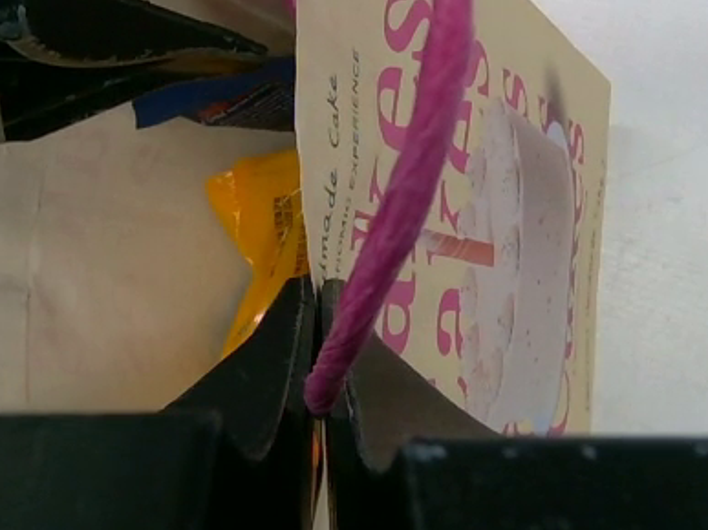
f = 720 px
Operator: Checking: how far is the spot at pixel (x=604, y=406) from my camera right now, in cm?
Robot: 40.2 centimetres.
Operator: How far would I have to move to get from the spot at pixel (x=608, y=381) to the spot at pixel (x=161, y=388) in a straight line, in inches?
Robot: 9.4 inches.
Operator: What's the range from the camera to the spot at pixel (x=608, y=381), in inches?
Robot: 15.8 inches.
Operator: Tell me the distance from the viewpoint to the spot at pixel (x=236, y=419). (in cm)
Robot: 7.8 centimetres.
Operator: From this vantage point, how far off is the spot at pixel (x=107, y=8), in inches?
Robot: 6.0 inches.
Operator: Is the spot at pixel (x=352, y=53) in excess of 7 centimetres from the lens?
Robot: Yes.
